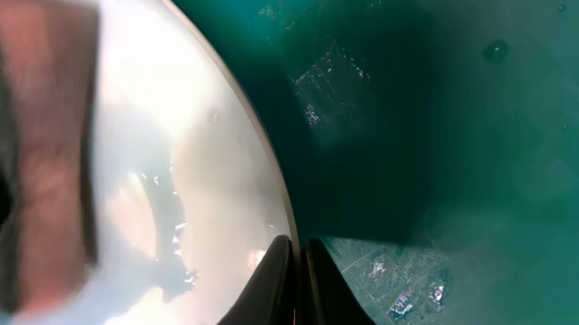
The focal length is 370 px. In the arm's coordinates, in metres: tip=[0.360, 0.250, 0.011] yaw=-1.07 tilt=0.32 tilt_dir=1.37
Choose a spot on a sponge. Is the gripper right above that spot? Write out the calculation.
Sponge: at (18, 147)
Spot straight below the gripper: (306, 232)
Gap right in the image ≈ -0.079 m
Gap up in the image ≈ 0.025 m
Image right, in the arm's axes = (cos(yaw), sin(yaw)) = (cos(-1.07), sin(-1.07)) = (0.480, -0.877)
Image up, in the arm's axes = (-sin(yaw), cos(yaw)) = (0.877, 0.480)
Move = gap right × image right + gap up × image up = -0.079 × (0.480, -0.877) + 0.025 × (0.877, 0.480) = (-0.016, 0.081) m
New position = tip + move = (0.360, 0.250) + (-0.016, 0.081) = (0.344, 0.331) m
Distance to move = √((-0.016)² + 0.081²) = 0.083 m
Lined up (within 0.02 m)? 0.083 ≥ 0.02, so no
